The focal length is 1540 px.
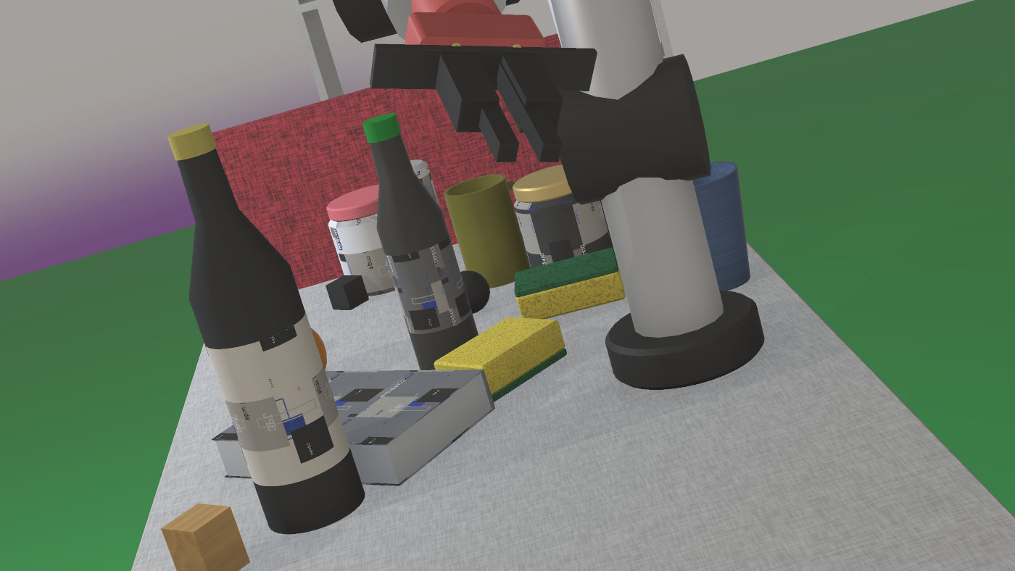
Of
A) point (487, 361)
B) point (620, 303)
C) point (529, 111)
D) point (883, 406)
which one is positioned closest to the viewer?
point (529, 111)

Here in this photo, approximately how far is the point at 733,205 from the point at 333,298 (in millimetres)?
494

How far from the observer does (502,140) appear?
29.92 inches

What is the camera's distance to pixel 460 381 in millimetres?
1234

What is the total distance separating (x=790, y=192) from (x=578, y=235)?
2.873 meters

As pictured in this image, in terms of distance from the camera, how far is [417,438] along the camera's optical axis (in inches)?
46.46

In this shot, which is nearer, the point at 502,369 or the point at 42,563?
the point at 502,369

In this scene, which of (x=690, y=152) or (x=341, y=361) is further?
(x=341, y=361)

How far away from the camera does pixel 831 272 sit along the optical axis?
359.2 cm

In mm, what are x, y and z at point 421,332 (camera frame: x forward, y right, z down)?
(1362, -76, 41)

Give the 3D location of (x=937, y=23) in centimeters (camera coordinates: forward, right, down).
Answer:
(589.3, 164.9, -100.4)

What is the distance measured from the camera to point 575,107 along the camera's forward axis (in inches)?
45.56

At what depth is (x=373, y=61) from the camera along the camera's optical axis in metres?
0.812

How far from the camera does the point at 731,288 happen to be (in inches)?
54.10

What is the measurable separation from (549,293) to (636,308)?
224 millimetres

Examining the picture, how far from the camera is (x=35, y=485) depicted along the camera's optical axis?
12.076ft

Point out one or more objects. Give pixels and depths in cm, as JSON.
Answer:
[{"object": "sponge", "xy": [509, 353], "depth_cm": 128.0}, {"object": "jar", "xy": [557, 219], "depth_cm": 151.4}]

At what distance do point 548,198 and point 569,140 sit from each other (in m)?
0.360
